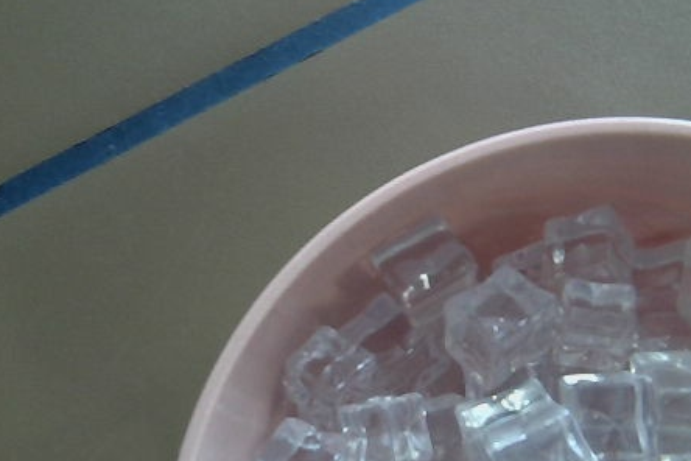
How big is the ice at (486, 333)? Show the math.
True size ≈ 3.2 cm
Endpoints: (451, 354), (552, 296)
Size in the image = √((552 − 451)² + (354 − 296)²) = 116 px
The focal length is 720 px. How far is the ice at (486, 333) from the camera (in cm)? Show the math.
Distance = focal length × true size ÷ size in the image = 720 × 3.2 ÷ 116 = 19.9 cm
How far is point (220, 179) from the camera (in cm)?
25.4
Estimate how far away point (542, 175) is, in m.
0.18
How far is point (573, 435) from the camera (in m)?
0.19
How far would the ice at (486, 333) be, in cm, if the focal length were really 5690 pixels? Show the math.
Distance = focal length × true size ÷ size in the image = 5690 × 3.2 ÷ 116 = 157.0 cm
